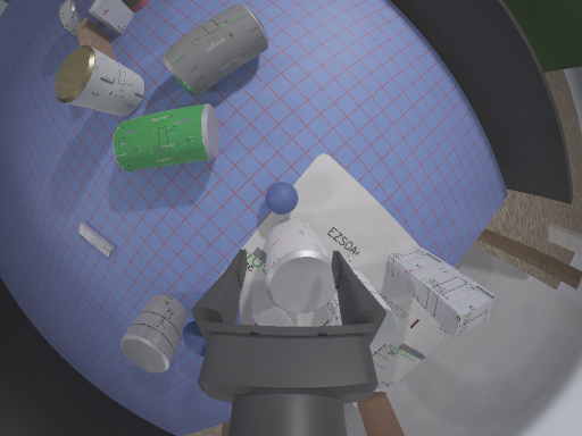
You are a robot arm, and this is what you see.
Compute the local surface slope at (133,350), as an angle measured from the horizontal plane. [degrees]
0

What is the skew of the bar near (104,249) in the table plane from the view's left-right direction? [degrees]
33

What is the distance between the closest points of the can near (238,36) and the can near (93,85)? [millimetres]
50

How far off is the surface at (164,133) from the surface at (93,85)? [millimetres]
102

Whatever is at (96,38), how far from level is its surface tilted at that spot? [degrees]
90

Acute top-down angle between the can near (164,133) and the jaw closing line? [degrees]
3

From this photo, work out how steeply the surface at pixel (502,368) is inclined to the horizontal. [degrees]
90

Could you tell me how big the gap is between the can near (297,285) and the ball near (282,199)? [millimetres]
10

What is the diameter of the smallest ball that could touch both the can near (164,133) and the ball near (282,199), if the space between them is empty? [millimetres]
73

